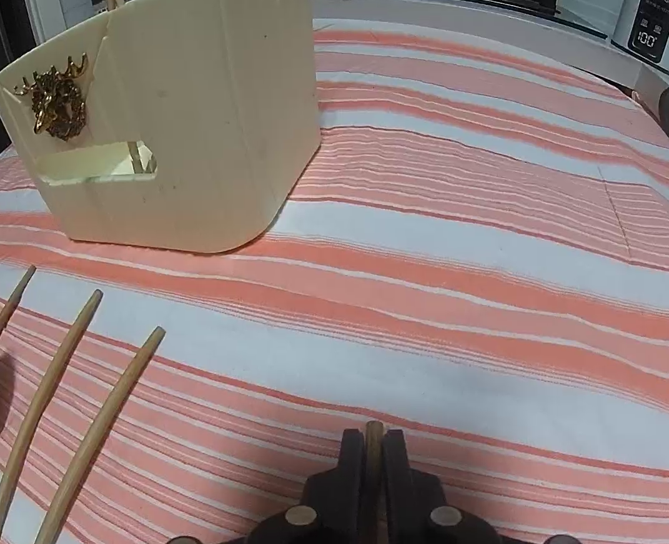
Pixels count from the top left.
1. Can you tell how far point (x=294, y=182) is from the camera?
around 21.0 centimeters
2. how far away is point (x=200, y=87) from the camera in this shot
around 12.3 centimeters
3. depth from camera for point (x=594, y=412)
around 11.1 centimeters
